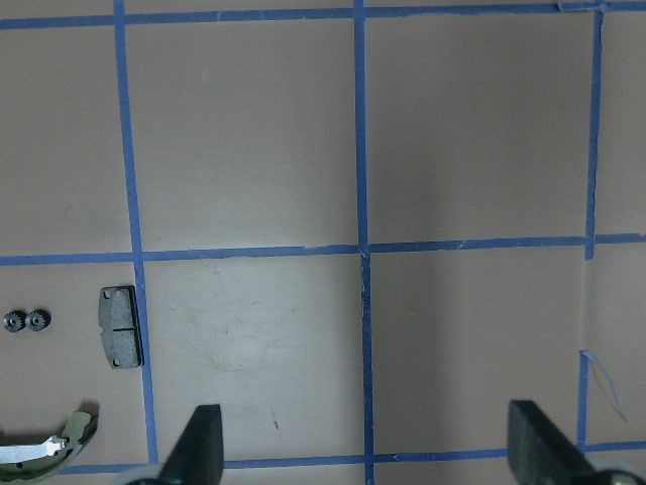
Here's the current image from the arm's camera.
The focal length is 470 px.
Query: Is the spot at pixel (545, 233) less than 8 in from the camera? Return JSON.
Result: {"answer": false}
Query: What's the depth of the spot at pixel (284, 251) in this frame, in inches? Return JSON.
Result: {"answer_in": 19.5}
Query: The spot at pixel (347, 158) is less than 40 in from camera, true? Return JSON.
Result: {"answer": true}
Query: How far is the spot at pixel (629, 26) away from the spot at pixel (347, 158), in inches? Return JSON.
Result: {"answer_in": 12.5}
Query: How far away does the spot at pixel (630, 416) sit from the point where this was shot, in inches? Return JSON.
Result: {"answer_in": 20.8}
Query: Tell me if the spot at pixel (629, 26) is beyond 30 in from the camera. Return JSON.
Result: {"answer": false}
